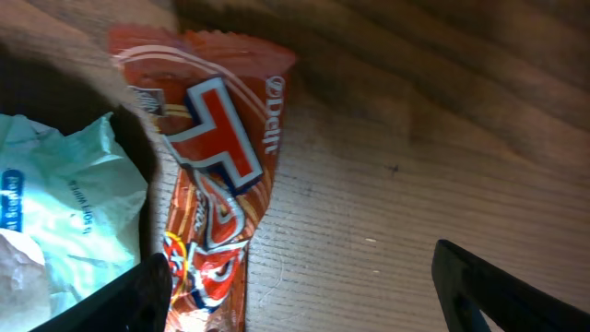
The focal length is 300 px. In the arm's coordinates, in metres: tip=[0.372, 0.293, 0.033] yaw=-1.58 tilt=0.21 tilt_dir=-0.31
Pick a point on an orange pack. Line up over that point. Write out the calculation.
Orange pack: pixel (207, 78)
Spot straight below the gripper: (286, 220)
Offset right in the picture ≈ -0.025 m
Offset up in the picture ≈ 0.060 m
Picture right, in the arm's axes = (cos(yaw), sin(yaw)) = (cos(-1.58), sin(-1.58)) = (-0.009, -1.000)
Picture up, in the arm's axes = (-sin(yaw), cos(yaw)) = (1.000, -0.009)
Move = offset right × picture right + offset up × picture up = -0.025 × (-0.009, -1.000) + 0.060 × (1.000, -0.009) = (0.060, 0.024) m
New position = tip + move = (0.372, 0.293) + (0.060, 0.024) = (0.432, 0.317) m
Distance to move = √(0.060² + 0.024²) = 0.065 m
Lined up before the move (within 0.02 m)? 0.065 ≥ 0.02, so no
